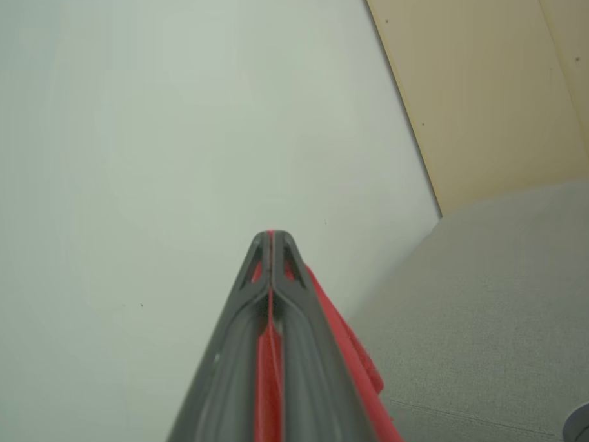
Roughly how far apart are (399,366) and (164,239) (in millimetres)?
466

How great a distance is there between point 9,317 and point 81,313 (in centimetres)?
8.9

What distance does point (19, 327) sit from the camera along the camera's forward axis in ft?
1.253

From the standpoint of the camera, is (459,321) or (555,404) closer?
(555,404)

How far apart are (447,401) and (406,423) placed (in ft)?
0.225

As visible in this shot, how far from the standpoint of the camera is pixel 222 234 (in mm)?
648

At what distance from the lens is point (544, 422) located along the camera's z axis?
0.377 meters

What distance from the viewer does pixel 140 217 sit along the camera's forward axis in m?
0.526

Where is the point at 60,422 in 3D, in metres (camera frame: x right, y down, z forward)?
(-0.325, 0.281, 0.388)

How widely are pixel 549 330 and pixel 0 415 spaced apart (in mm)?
775

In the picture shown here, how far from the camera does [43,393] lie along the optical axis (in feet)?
1.255

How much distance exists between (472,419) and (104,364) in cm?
53.3

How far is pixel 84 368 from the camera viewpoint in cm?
42.6

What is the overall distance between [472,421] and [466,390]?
0.042 m

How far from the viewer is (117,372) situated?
457mm

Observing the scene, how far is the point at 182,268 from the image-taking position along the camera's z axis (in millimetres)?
582

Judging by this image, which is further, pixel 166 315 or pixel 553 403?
pixel 166 315

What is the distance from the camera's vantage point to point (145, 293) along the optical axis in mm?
520

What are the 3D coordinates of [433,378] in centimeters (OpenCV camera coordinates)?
(21.5, 24.4, 49.0)

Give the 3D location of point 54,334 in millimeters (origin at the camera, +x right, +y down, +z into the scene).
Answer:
(-344, 163, 409)

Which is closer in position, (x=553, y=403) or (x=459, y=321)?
(x=553, y=403)
